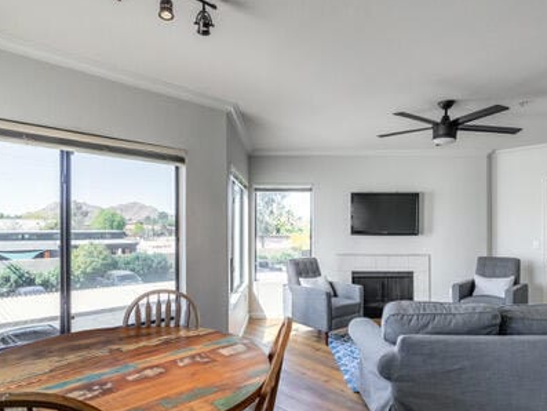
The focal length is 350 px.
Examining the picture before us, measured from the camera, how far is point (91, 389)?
1.39 m

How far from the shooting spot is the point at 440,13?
6.27 ft

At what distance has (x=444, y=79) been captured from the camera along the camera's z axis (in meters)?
2.76

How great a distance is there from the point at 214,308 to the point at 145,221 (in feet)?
3.28

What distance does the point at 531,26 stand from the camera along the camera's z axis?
6.53ft

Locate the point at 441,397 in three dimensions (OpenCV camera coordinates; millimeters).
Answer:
(991, 1130, 1948)

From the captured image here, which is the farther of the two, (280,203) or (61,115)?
(280,203)

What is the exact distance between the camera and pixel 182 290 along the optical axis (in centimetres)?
317

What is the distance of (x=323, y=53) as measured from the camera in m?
2.42

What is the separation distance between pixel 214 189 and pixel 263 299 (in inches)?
94.3

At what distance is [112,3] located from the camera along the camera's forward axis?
2.00m

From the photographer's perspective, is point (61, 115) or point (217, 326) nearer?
point (61, 115)

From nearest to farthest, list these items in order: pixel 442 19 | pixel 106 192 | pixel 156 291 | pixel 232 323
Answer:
pixel 442 19, pixel 156 291, pixel 106 192, pixel 232 323

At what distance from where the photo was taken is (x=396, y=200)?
17.2ft

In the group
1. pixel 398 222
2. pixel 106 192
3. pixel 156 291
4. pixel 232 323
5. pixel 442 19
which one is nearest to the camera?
pixel 442 19

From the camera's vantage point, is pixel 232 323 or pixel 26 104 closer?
pixel 26 104

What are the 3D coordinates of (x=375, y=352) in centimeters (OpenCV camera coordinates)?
(67, 96, 222)

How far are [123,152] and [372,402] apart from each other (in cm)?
260

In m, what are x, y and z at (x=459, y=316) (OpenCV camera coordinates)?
(1.13, 0.67, 2.03)

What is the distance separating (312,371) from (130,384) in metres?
2.14

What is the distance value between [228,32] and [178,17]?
0.95ft

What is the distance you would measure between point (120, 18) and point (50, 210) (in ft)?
4.56

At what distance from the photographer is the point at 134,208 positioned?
3.05m
